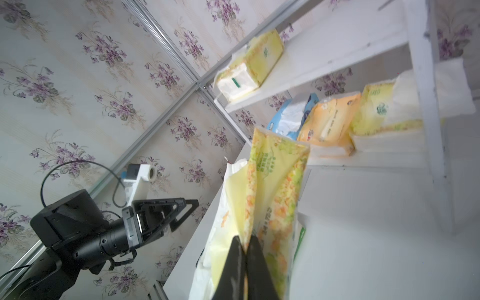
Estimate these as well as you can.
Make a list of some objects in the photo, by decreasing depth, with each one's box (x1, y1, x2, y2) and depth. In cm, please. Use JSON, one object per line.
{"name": "blue tissue pack", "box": [267, 93, 319, 140], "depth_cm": 38.2}
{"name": "white metal shelf", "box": [225, 0, 408, 112], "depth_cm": 19.4}

